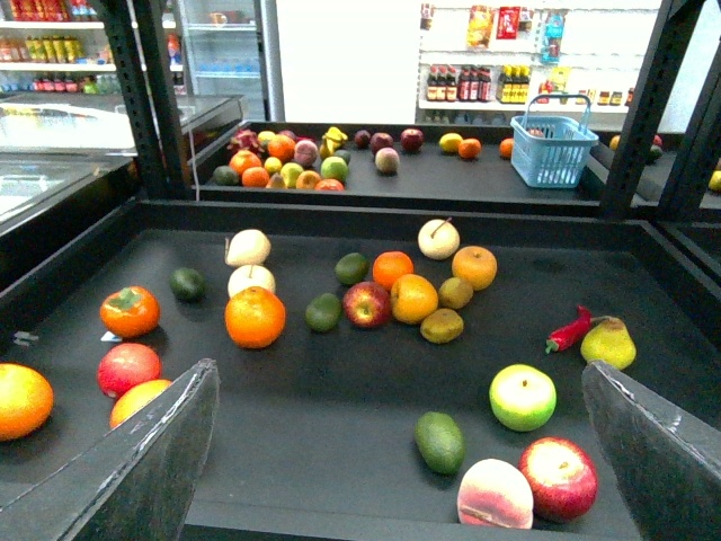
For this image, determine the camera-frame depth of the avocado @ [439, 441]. 20.8 inches.
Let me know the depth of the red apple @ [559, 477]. It's 18.4 inches away.
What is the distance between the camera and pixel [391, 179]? Maybe 58.1 inches.
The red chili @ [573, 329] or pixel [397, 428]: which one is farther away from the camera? The red chili @ [573, 329] is more distant.
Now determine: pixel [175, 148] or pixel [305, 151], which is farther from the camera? Pixel [305, 151] is the more distant one.
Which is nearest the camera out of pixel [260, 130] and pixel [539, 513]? Pixel [539, 513] is nearer.
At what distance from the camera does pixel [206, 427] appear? 3.7 inches or so.
